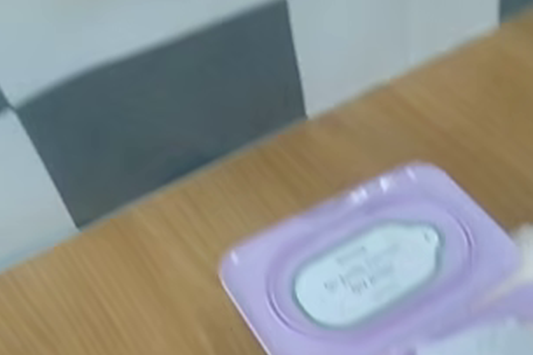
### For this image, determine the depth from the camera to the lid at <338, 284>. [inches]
Roughly 10.6 inches.

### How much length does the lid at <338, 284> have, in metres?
It's 0.104 metres long.

